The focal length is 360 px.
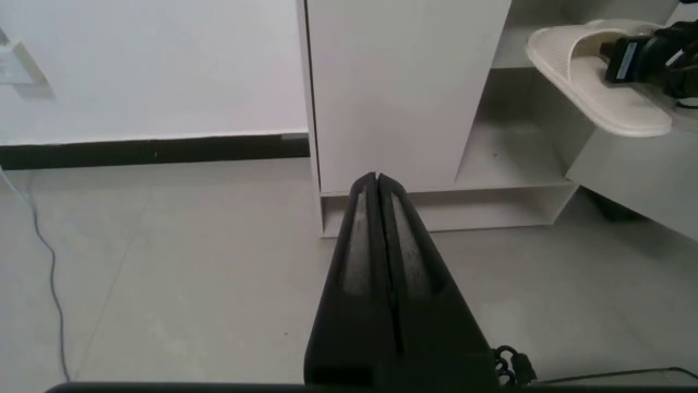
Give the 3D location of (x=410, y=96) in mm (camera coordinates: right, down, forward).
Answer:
(98, -162, 547)

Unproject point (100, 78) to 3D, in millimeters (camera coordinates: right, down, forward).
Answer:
(-547, -273, 773)

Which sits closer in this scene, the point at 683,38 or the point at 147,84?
the point at 683,38

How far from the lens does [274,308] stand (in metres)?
0.704

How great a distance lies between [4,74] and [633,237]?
144.6 cm

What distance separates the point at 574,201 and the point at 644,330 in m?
0.323

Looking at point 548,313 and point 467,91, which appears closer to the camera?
point 467,91

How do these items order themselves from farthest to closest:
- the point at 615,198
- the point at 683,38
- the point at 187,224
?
the point at 187,224, the point at 615,198, the point at 683,38

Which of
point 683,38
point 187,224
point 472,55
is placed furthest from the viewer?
point 187,224

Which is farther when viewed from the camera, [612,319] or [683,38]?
[612,319]

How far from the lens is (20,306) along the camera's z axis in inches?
27.46

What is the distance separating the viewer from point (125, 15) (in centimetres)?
69.1

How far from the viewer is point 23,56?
71.7 cm

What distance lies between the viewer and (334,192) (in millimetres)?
678

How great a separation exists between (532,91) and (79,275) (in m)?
1.115

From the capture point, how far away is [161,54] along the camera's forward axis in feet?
2.458

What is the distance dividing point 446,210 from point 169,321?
25.18 inches

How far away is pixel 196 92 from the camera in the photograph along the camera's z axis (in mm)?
819

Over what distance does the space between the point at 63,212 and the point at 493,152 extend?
3.334ft

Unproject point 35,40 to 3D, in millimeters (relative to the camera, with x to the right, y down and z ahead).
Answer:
(-635, -327, 709)

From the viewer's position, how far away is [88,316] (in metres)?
0.687

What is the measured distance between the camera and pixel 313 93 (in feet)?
1.709

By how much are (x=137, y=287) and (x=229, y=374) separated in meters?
0.285
